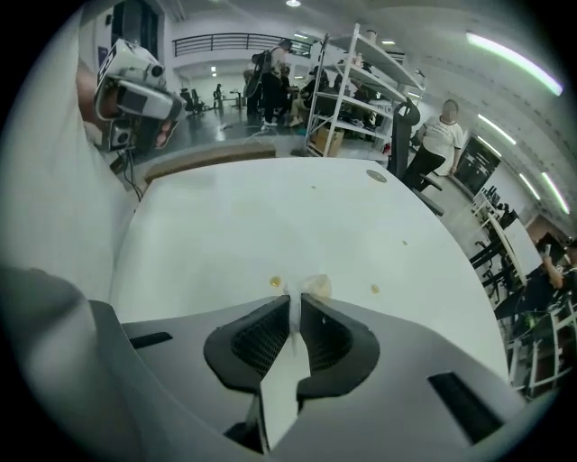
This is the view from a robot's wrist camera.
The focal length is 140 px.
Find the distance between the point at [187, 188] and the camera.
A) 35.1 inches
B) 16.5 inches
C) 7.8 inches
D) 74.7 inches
C
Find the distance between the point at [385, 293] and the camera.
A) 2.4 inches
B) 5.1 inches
B
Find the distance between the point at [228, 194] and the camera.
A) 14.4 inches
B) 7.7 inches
B
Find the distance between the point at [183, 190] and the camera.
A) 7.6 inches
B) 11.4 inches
A
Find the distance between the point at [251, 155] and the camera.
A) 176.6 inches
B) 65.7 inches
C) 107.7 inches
B
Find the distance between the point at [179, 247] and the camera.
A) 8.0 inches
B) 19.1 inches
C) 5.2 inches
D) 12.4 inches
C
